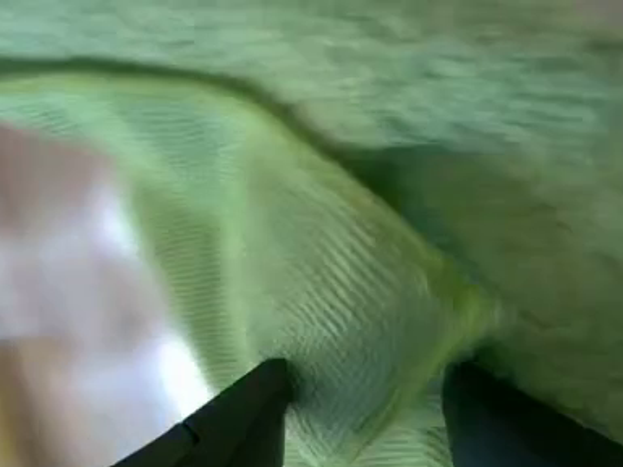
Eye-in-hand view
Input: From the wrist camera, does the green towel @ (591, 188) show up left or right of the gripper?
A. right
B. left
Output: A. right
